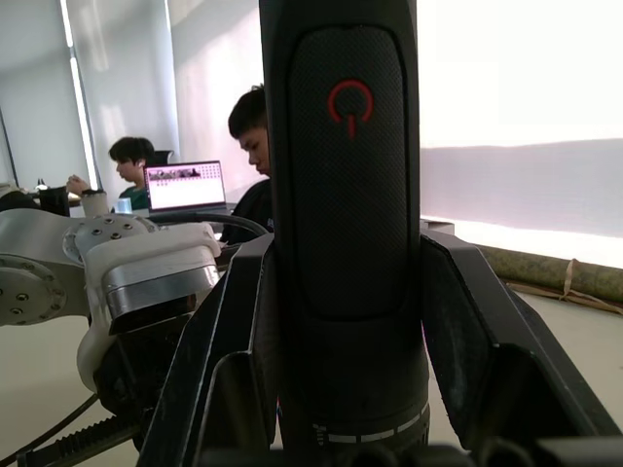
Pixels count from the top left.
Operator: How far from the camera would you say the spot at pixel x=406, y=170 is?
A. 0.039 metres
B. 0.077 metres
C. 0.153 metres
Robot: B. 0.077 metres
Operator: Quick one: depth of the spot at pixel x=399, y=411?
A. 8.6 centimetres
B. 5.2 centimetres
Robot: A. 8.6 centimetres
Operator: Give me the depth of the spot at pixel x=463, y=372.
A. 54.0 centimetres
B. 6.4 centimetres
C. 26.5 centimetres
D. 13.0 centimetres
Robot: B. 6.4 centimetres
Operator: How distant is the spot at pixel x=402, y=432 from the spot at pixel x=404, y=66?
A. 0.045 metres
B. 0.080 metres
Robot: B. 0.080 metres
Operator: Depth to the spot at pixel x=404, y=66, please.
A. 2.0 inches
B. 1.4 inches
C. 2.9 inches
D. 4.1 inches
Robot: C. 2.9 inches
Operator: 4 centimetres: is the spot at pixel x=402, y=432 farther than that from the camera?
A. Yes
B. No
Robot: A. Yes
